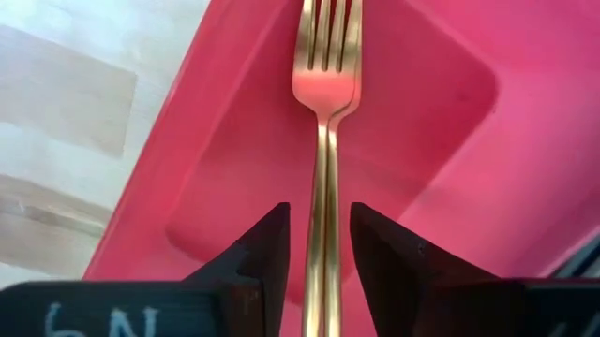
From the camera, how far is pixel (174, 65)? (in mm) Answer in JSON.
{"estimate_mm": 136}
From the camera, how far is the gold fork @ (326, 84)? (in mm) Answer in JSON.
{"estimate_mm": 126}
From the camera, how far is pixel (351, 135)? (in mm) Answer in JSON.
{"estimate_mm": 151}
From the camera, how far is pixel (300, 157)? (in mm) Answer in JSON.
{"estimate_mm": 154}
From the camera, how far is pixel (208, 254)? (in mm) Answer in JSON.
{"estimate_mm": 176}
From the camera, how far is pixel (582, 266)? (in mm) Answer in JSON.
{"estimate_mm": 163}
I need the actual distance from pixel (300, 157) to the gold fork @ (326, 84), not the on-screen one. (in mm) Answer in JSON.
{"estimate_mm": 42}
